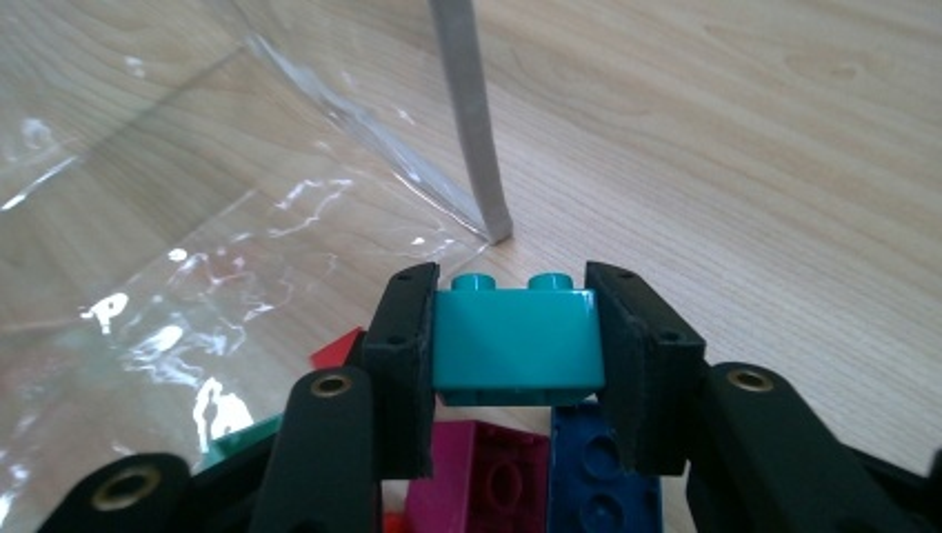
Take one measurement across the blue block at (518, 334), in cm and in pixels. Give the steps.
Real size ≈ 2.2 cm
Edge pixels: (518, 289), (518, 403)
Apparent size = 403 − 289 = 114 px
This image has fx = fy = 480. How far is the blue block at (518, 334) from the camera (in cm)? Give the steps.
Distance from the camera = focal length × real size / apparent size = 480 × 2.2 / 114 = 9.3 cm
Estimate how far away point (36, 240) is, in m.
0.227
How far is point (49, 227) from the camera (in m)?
0.230
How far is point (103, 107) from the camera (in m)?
0.264
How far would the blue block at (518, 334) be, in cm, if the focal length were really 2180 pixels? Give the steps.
Distance from the camera = focal length × real size / apparent size = 2180 × 2.2 / 114 = 42.1 cm
